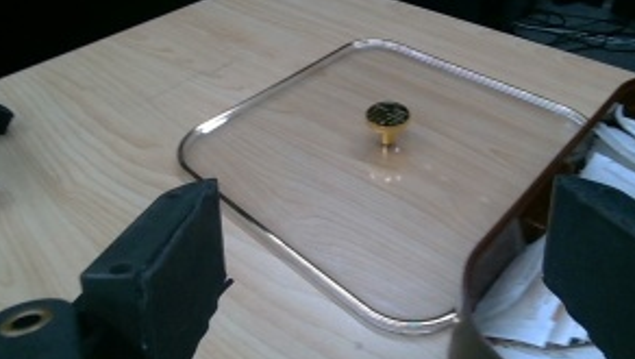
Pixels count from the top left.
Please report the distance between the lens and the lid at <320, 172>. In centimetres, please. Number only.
34.5
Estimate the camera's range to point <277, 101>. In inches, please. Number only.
16.5
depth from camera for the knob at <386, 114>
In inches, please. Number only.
13.5
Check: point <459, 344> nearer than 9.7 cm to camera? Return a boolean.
False
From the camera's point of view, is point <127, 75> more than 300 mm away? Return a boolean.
True
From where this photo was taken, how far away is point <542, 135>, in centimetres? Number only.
35.5
